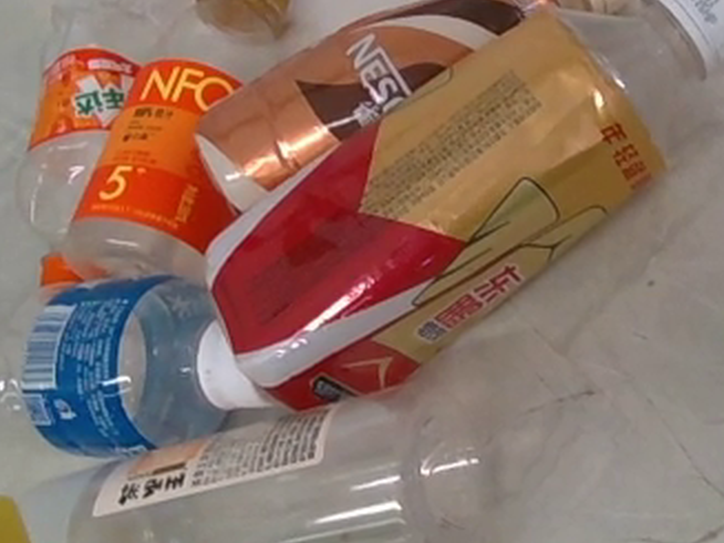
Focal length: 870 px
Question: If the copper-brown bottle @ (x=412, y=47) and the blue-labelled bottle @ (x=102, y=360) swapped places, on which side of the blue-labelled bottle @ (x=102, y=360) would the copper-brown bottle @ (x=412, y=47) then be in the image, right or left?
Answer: Left

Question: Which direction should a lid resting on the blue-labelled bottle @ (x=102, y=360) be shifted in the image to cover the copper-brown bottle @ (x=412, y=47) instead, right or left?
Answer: Right

